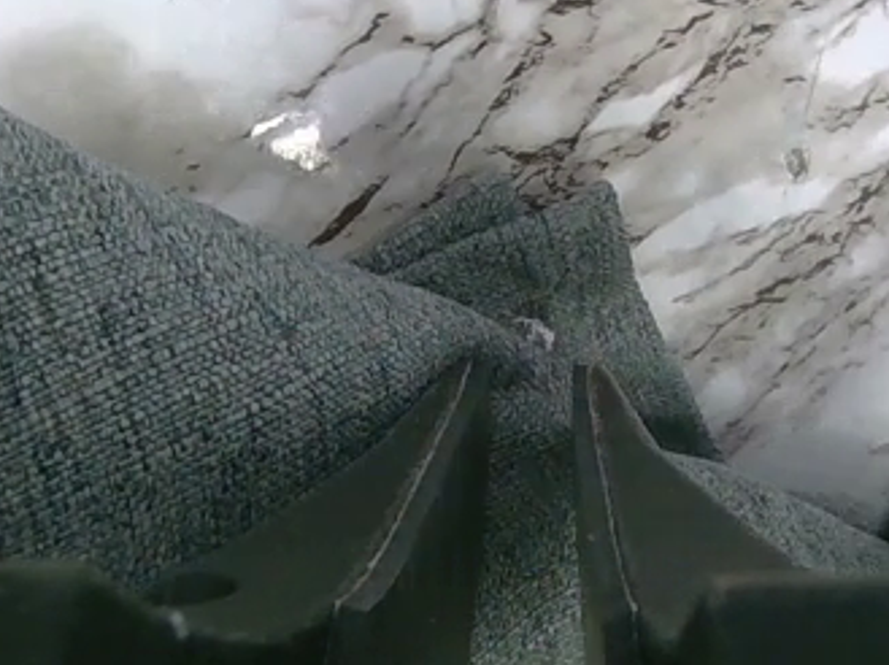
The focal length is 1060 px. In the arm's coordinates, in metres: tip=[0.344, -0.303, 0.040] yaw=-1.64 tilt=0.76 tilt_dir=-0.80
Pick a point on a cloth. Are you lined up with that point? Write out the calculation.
Cloth: pixel (44, 358)
Spot straight below the gripper: (484, 357)
Error right in the image ≈ -0.059 m
Error up in the image ≈ 0.017 m
Image right, in the arm's axes = (cos(yaw), sin(yaw)) = (cos(-1.64), sin(-1.64)) = (-0.069, -0.998)
Image up, in the arm's axes = (-sin(yaw), cos(yaw)) = (0.998, -0.069)
Move = error right × image right + error up × image up = -0.059 × (-0.069, -0.998) + 0.017 × (0.998, -0.069) = (0.021, 0.058) m
Goal = tip + move = (0.344, -0.303) + (0.021, 0.058) = (0.365, -0.245) m
Distance to move = √(0.021² + 0.058²) = 0.062 m
Lined up (within 0.02 m)? 0.062 ≥ 0.02, so no
